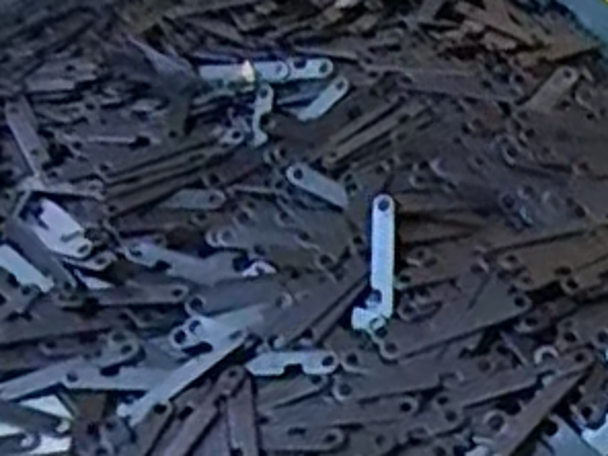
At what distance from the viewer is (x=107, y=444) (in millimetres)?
406

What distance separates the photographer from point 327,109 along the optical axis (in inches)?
19.50

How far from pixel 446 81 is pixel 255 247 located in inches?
4.29

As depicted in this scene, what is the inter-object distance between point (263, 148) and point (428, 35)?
0.098 metres

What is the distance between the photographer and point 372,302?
16.89 inches

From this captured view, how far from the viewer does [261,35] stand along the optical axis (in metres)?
0.541

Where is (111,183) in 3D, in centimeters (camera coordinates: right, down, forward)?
(-7.4, -1.7, 49.3)

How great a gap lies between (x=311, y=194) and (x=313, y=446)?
113 millimetres

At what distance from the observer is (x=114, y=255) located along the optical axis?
46.6 cm

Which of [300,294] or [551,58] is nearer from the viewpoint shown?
[300,294]

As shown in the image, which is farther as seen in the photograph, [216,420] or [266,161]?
[266,161]

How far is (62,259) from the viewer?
1.539ft

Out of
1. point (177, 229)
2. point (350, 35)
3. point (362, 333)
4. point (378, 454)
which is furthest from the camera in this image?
point (350, 35)

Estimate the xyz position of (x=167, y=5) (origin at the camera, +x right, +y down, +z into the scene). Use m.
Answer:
(-0.062, -0.102, 0.578)

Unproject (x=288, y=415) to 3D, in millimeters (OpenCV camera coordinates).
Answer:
(-5, 59, 398)

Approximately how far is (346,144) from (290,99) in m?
0.043

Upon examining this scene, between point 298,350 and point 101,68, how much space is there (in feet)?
0.654

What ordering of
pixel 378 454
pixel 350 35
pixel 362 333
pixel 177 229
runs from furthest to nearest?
pixel 350 35 → pixel 177 229 → pixel 362 333 → pixel 378 454

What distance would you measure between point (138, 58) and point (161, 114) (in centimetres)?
4.2

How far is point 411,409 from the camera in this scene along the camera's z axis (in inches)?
15.33

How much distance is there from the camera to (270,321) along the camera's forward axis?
0.427m

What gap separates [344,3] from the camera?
55.1 cm

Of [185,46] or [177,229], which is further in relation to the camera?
[185,46]
